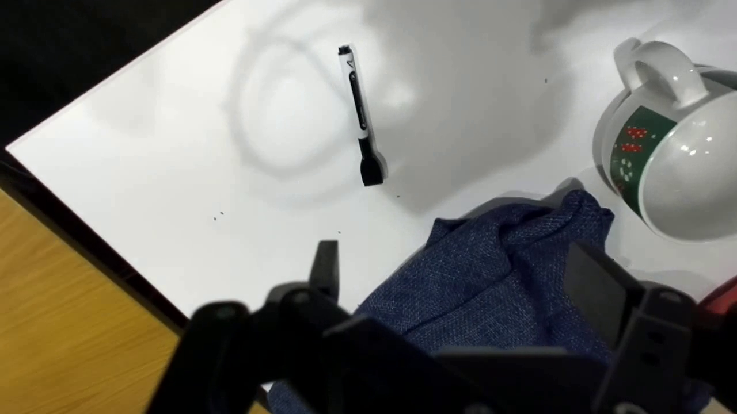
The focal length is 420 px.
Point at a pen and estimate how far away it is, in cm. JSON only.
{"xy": [362, 121], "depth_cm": 35.8}
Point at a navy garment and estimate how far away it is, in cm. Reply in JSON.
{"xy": [495, 287], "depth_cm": 38.1}
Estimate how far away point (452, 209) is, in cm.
41.2
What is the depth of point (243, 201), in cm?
40.2
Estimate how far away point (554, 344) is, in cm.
41.0
